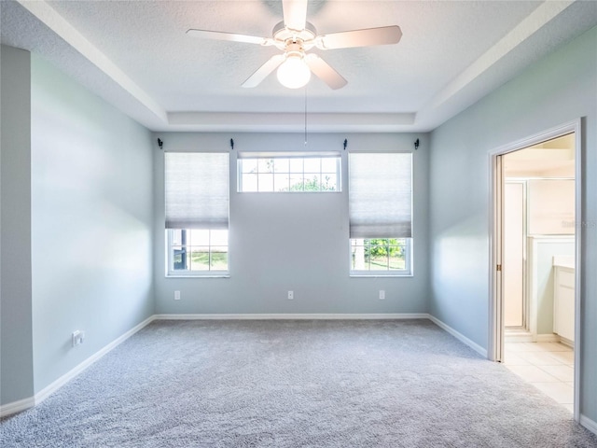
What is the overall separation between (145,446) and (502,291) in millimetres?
3179

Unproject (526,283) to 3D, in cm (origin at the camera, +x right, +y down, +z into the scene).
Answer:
(266, 69, 329)

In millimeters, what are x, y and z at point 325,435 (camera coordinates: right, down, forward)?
(169, 1340, 1792)

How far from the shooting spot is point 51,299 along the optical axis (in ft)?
7.39

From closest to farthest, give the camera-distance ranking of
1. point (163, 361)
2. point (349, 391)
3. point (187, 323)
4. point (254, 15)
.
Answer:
1. point (254, 15)
2. point (349, 391)
3. point (163, 361)
4. point (187, 323)

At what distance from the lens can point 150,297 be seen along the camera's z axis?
151 inches

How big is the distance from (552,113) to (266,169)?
303 centimetres

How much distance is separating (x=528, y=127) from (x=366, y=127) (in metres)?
1.76

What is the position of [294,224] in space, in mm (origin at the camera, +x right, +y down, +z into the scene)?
(-58, 6, 3930)

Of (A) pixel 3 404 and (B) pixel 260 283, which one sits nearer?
(A) pixel 3 404

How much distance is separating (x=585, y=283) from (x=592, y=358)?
0.48 m

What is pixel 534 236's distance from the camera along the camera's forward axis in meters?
3.23

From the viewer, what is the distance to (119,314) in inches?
125

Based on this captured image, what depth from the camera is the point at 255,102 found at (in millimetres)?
3248

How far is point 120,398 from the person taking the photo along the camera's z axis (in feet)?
7.16

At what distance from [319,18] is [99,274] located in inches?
118

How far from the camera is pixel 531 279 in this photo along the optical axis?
3.26 metres

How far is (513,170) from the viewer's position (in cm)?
347

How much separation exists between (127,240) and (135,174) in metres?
0.82

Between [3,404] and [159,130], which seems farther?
[159,130]

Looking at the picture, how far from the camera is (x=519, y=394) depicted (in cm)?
224

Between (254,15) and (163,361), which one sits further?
(163,361)

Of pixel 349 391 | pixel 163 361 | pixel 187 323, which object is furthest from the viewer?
pixel 187 323
